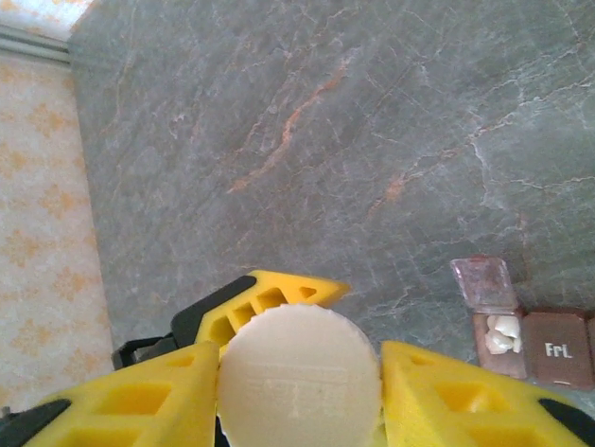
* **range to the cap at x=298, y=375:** 0.09 m
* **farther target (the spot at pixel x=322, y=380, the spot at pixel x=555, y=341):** the spot at pixel x=555, y=341
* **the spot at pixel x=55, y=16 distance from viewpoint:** 0.57 m
